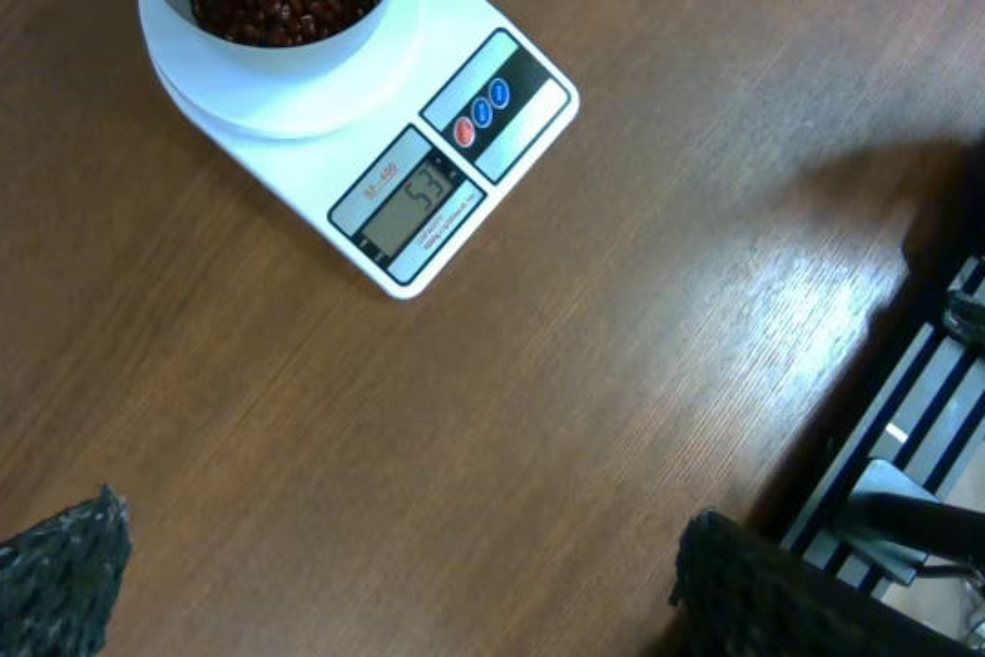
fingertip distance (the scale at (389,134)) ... 25.2 centimetres
